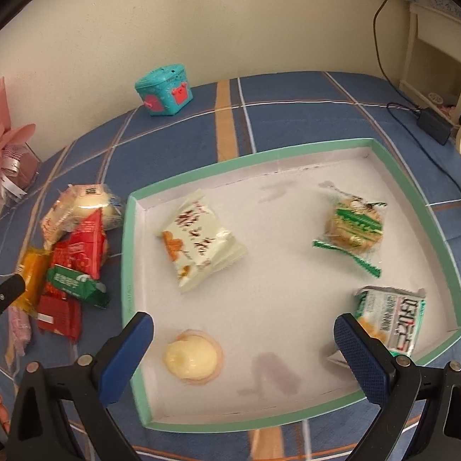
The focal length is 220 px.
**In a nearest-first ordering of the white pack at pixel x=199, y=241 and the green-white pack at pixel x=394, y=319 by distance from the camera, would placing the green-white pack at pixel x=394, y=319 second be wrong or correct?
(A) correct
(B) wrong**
(B) wrong

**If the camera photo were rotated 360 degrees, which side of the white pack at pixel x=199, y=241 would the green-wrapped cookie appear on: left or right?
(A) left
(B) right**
(B) right

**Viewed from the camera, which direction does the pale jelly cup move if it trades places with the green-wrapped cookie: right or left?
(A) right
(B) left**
(A) right

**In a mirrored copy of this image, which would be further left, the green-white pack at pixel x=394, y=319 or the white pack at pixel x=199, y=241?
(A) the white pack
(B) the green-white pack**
(B) the green-white pack

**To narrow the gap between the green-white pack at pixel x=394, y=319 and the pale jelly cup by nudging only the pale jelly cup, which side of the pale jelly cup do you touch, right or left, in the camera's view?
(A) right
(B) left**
(B) left

